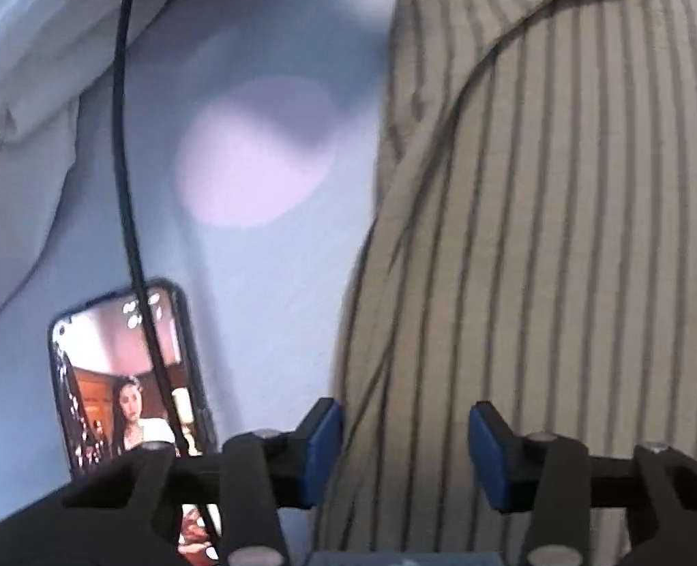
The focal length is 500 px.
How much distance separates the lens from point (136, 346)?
0.186 meters

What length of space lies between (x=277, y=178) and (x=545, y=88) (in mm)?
110

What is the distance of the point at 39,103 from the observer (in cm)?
19.7

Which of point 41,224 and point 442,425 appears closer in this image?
point 442,425

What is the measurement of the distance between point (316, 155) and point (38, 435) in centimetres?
18.1

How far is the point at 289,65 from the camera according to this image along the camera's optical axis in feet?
0.666

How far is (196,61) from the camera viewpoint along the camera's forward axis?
21.5cm

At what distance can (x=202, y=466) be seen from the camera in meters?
0.080

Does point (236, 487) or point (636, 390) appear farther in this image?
point (636, 390)

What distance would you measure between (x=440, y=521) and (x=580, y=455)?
94mm

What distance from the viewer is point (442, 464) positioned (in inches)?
6.27

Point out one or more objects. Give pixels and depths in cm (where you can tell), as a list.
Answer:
- black cable (119, 118)
- phone (125, 378): 18.5 cm

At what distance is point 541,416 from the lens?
0.506 feet

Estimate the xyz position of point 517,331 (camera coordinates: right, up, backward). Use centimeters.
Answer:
(5.6, -1.6, -16.2)

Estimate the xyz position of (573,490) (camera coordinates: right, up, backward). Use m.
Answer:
(0.033, -0.031, -0.066)

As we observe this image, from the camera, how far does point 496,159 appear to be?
17.3cm

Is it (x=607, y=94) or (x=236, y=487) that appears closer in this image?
(x=236, y=487)

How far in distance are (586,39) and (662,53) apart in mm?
33
